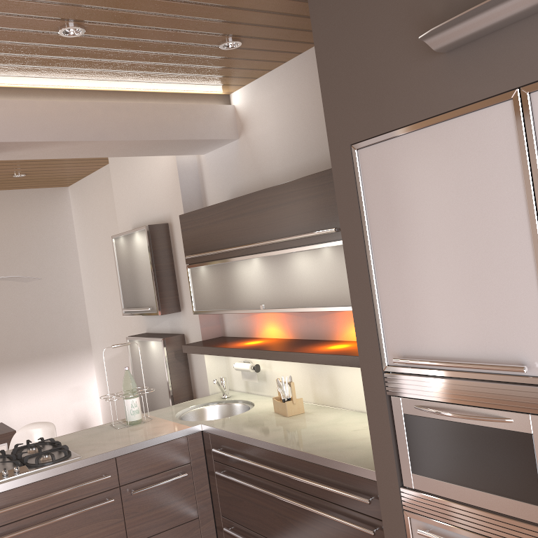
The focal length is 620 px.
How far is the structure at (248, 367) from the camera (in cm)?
373.4
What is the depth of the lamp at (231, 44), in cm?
280.8
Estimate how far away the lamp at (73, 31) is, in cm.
241.1
